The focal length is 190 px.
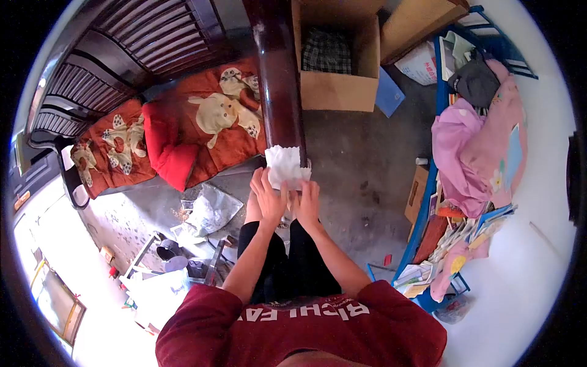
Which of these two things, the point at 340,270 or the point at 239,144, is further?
the point at 239,144

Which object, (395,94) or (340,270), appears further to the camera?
(395,94)

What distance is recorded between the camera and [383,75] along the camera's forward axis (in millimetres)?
882

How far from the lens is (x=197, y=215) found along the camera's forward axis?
1100 mm

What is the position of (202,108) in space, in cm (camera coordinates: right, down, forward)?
(-36.0, -28.2, 63.7)

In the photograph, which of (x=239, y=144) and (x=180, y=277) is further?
(x=180, y=277)

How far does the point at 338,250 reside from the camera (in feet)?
1.568

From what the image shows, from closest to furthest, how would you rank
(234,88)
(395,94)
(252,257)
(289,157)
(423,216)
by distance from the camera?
(252,257) → (289,157) → (234,88) → (423,216) → (395,94)

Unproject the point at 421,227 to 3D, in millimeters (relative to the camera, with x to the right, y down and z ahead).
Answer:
(681, 256, 809)

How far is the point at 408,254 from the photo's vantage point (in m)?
0.881

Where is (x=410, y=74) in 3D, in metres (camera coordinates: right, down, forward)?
(0.672, -0.609, 0.802)

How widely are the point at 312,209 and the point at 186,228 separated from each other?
103.1 cm

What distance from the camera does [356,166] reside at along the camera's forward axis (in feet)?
3.830

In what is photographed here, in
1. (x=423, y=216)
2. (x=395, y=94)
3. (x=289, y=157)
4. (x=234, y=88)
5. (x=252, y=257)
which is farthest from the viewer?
(x=395, y=94)

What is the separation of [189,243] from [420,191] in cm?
183.8

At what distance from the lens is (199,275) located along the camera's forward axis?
1250 millimetres

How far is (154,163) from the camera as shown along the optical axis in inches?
23.90

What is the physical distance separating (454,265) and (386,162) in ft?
2.673

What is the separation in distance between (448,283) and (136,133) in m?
1.844

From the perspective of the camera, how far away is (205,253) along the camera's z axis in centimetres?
137.0

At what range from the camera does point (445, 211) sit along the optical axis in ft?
2.197

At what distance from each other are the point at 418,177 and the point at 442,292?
0.828 metres

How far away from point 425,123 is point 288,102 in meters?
1.022
